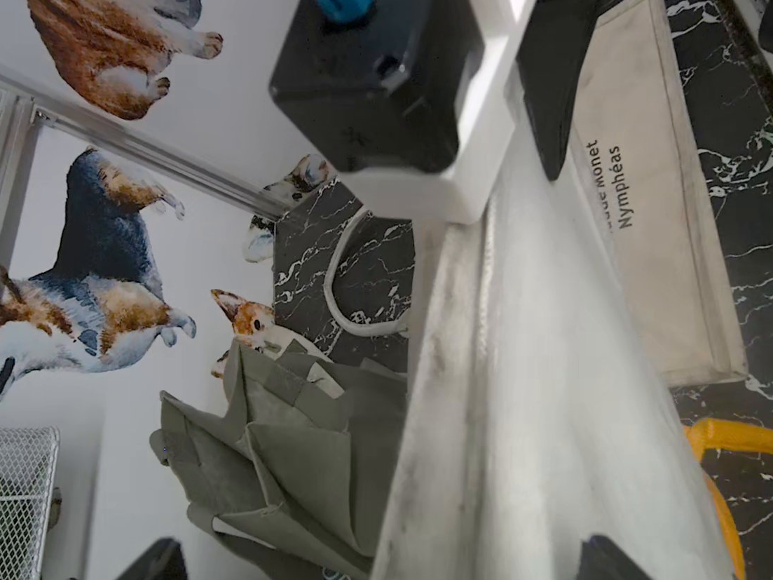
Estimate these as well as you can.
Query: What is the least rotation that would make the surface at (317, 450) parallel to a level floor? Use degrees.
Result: 21
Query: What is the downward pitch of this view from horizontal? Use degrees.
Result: 45
